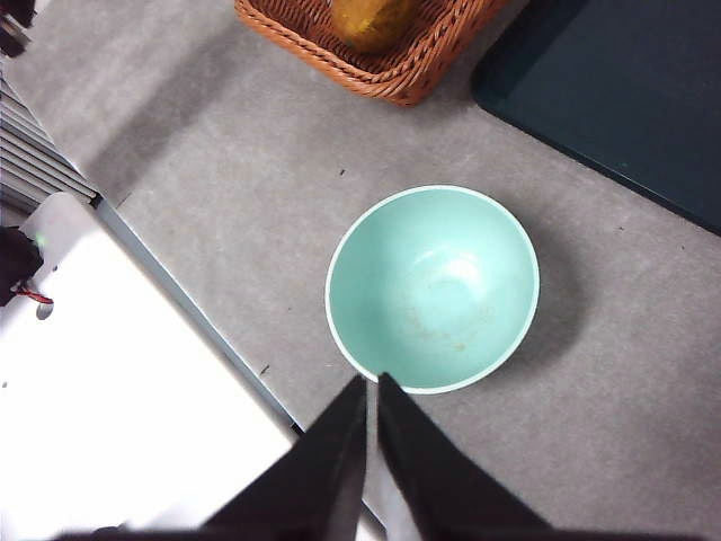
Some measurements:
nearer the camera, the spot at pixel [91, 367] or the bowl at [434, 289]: bowl at [434, 289]
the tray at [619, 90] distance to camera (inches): 13
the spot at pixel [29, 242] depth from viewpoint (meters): 0.46
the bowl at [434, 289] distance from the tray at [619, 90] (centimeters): 18
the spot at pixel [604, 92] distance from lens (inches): 13
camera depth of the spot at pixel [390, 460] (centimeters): 10
